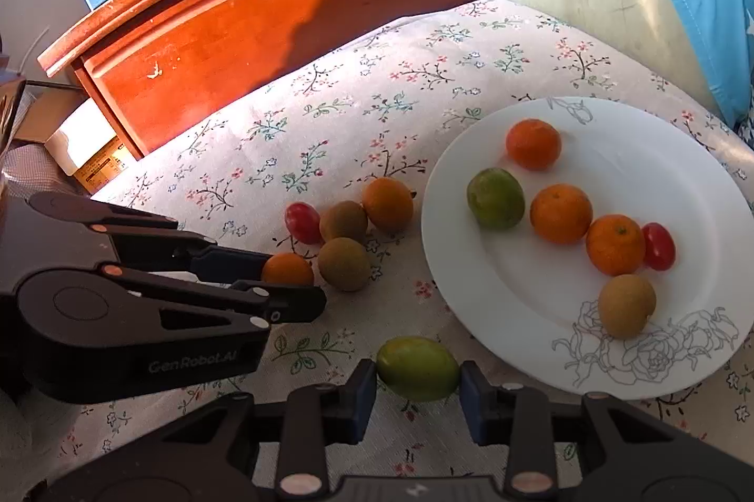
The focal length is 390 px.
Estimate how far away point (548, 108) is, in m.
0.238
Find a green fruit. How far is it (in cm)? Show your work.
Position in the image: (413, 366)
Endpoints: (417, 336), (417, 401)
Apparent size = 401 - 336 = 65 px
Physical size ~ 2.4 cm
Depth = focal length * physical size / apparent size = 390 * 2.4 / 65 = 14.4 cm
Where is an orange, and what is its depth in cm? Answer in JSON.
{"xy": [559, 212], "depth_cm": 18.0}
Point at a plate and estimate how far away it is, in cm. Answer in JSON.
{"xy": [524, 295], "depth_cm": 18.5}
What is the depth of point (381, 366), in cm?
13.9
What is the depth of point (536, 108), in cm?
23.8
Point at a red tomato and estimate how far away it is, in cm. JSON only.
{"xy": [656, 235], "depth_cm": 17.0}
